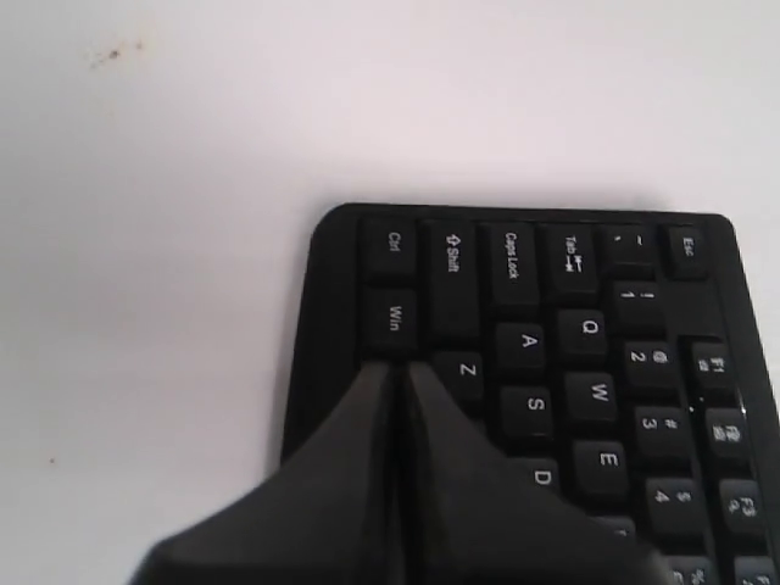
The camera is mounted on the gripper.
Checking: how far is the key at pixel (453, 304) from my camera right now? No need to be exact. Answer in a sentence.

The key at pixel (453, 304) lies at roughly 18 centimetres from the camera.

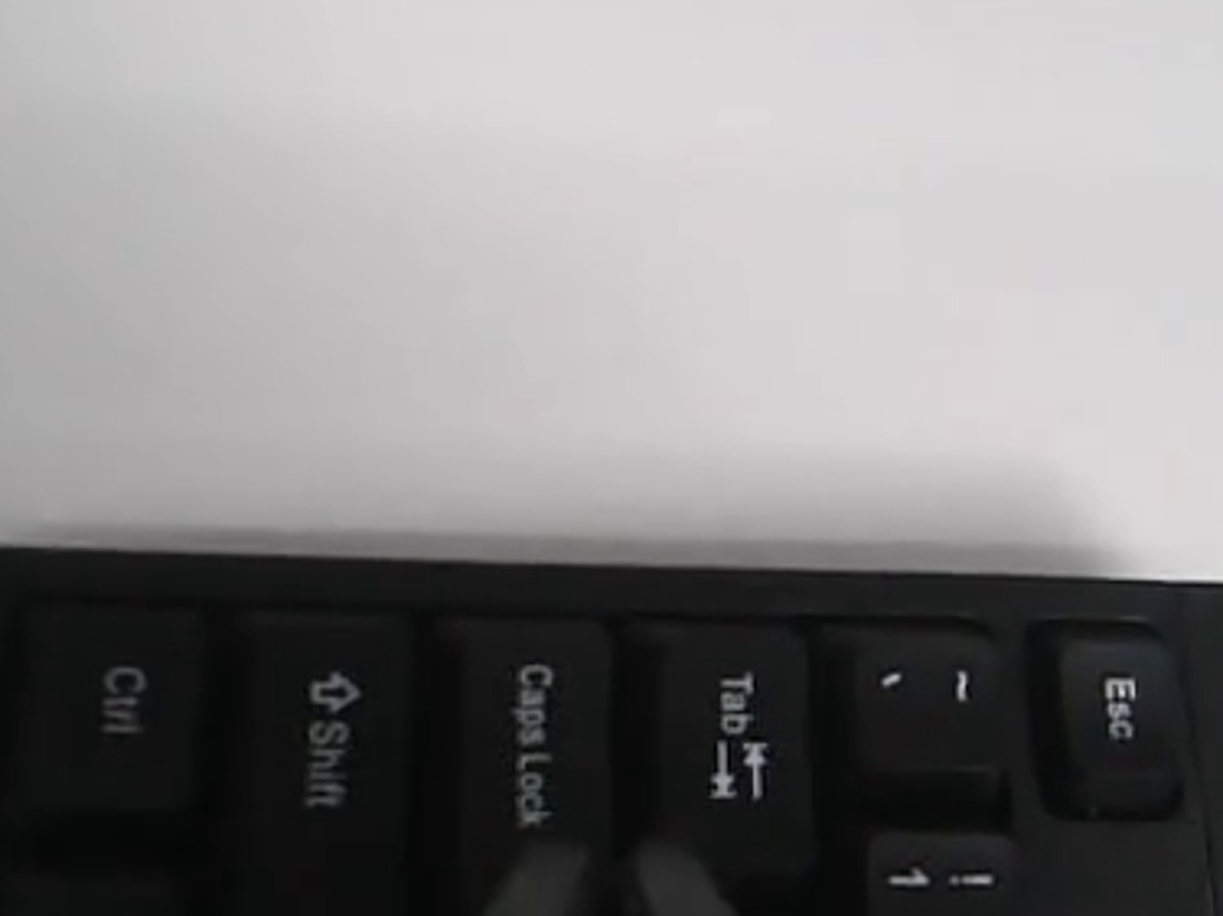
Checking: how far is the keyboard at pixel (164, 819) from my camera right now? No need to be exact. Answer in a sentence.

The keyboard at pixel (164, 819) lies at roughly 14 centimetres from the camera.

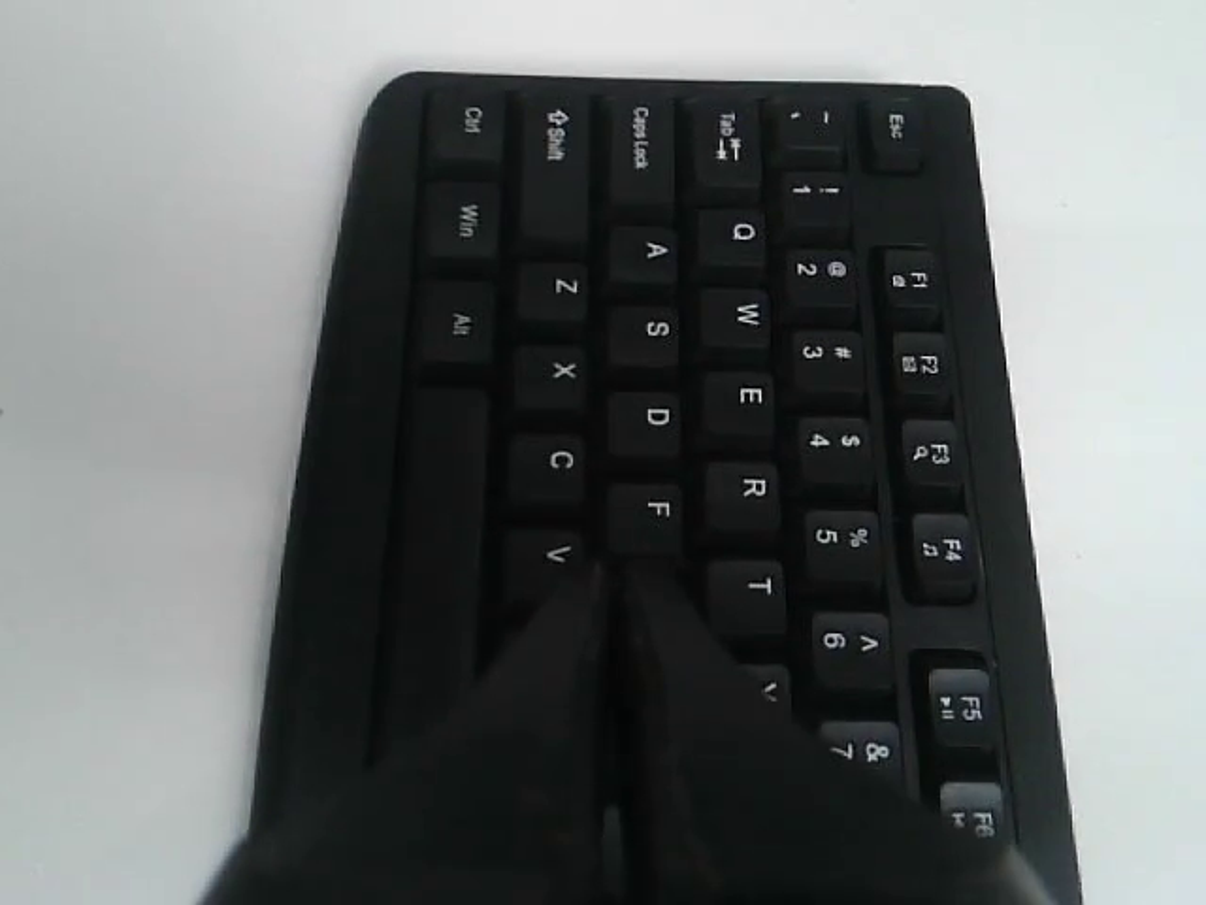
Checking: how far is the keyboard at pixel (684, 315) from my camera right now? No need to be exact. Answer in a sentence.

The keyboard at pixel (684, 315) lies at roughly 19 centimetres from the camera.

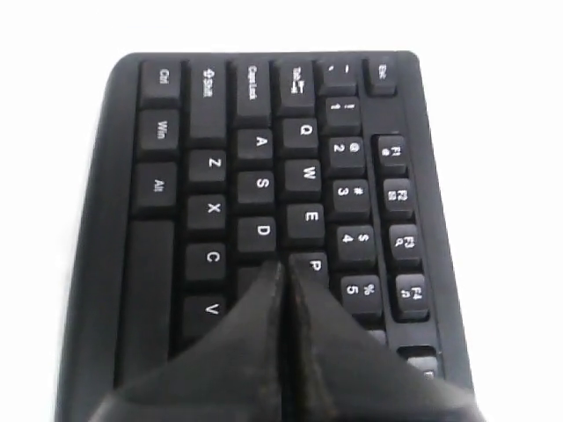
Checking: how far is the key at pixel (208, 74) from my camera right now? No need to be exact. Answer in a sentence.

The key at pixel (208, 74) lies at roughly 19 centimetres from the camera.

